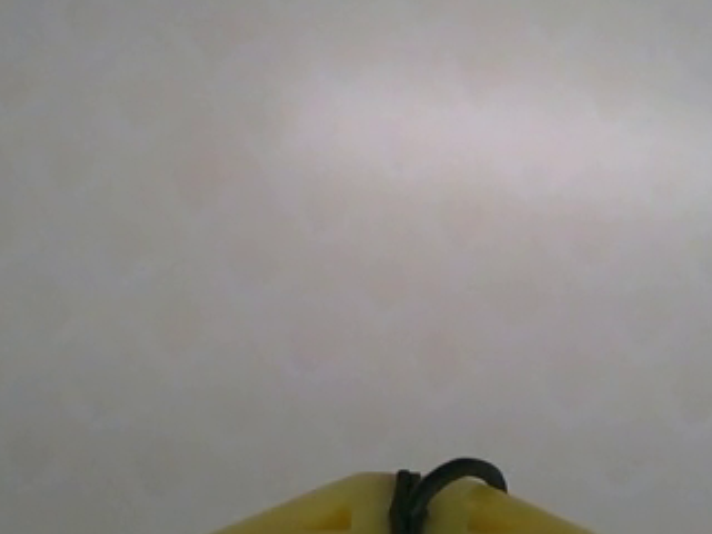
Q: Work out how far point (159, 201) is from the camera's viewpoint. Answer in m.
A: About 0.421 meters.
Q: What distance separates point (32, 508) from point (21, 87)? Answer in m.
A: About 0.204 meters.
Q: Point (388, 434) and point (159, 201): distance? Answer in m.
A: About 0.158 meters.
Q: What depth does the camera see point (21, 87) at? Answer in m.
A: About 0.420 meters.
Q: Let me know the depth of point (388, 434). Answer in m.
A: About 0.423 meters.
Q: How far is point (232, 506) from where the picture was taken? Answer in m.
A: About 0.428 meters.
Q: Check: point (32, 508) nearer than 1 meter to camera?
A: Yes.
